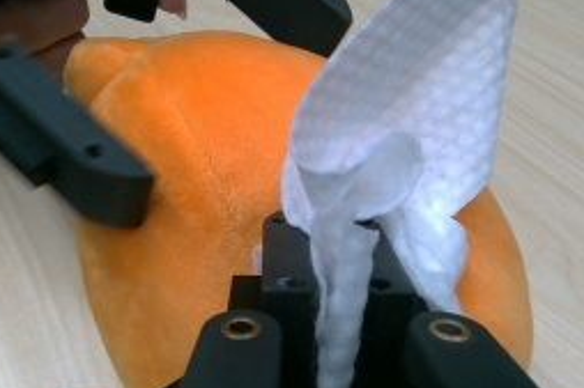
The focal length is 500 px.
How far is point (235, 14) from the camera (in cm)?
35.0
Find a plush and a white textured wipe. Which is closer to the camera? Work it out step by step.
Plush: pixel (194, 95), depth: about 11.4 cm
White textured wipe: pixel (394, 138), depth: about 9.4 cm
Depths: 9.4 < 11.4
Closer to the camera: white textured wipe
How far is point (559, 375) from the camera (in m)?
0.186
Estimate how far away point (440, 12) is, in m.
0.086
